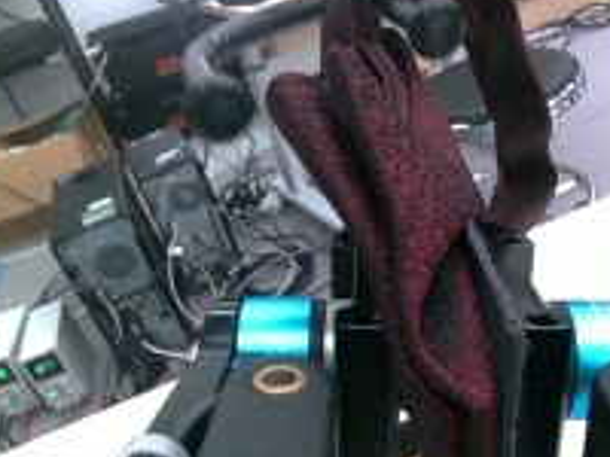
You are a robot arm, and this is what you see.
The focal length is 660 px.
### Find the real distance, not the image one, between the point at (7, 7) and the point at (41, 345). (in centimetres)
It comes to 179.8 cm.

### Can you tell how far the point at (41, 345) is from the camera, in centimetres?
Depth: 145.8 cm.

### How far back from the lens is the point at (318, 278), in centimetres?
Approximately 159.4 cm.

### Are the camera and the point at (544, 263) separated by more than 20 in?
No.

